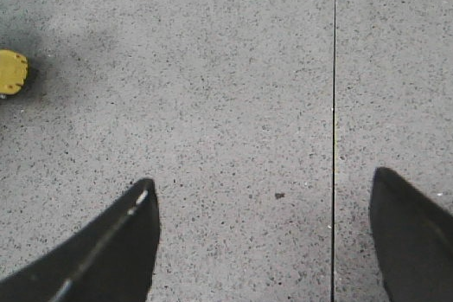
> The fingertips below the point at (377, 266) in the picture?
Nope.
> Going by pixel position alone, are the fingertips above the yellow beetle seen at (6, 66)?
Nope.
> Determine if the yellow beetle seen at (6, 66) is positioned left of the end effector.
yep
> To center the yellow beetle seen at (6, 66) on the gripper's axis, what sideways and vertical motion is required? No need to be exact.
It's 24 cm to the left and 5 cm down in the gripper's frame.
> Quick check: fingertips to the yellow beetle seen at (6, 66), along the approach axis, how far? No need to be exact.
Close to 29 cm.
